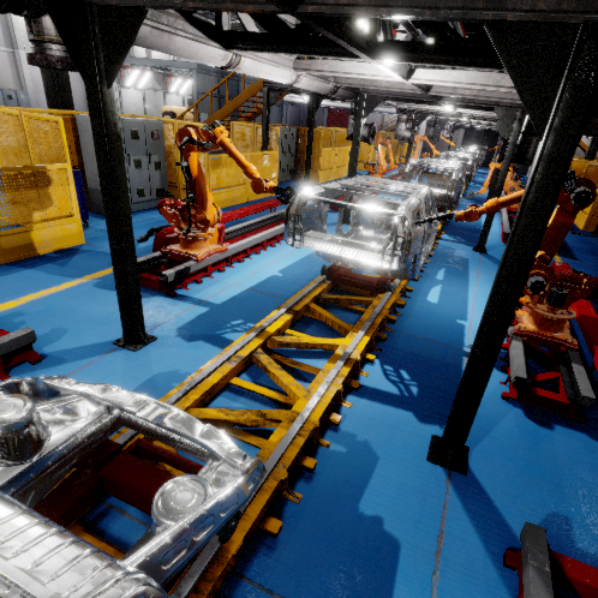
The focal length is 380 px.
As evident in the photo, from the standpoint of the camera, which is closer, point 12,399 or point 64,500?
point 12,399

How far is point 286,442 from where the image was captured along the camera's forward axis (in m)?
3.26

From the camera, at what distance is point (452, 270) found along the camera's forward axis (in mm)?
8530

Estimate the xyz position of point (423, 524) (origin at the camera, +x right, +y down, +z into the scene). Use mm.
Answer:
(992, 1790, 2903)

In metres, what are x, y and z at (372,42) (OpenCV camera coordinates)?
(0.84, -2.84, 4.36)

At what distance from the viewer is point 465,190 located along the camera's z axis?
67.9 feet

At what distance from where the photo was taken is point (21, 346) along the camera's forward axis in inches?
169

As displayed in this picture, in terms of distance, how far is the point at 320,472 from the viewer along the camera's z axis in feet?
10.9

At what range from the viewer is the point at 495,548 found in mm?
2748

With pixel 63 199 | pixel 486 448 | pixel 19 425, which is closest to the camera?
pixel 19 425

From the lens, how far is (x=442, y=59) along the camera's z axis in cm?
418

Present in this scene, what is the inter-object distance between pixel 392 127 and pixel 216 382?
48.8m

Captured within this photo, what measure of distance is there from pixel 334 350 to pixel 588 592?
3.29 m

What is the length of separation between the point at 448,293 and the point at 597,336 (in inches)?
110

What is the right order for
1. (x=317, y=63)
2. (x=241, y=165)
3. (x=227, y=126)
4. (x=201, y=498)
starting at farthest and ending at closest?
(x=227, y=126), (x=317, y=63), (x=241, y=165), (x=201, y=498)

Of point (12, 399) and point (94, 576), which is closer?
point (94, 576)

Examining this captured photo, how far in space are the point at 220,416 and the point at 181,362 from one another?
4.15 ft

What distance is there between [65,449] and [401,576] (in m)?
2.40

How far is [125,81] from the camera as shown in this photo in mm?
26309

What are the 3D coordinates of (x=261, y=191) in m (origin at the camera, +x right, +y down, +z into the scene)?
(-0.54, -1.59, 5.89)

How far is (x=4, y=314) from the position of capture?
17.6ft

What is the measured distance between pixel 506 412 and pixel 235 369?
3.12m

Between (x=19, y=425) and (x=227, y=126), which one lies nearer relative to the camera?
(x=19, y=425)
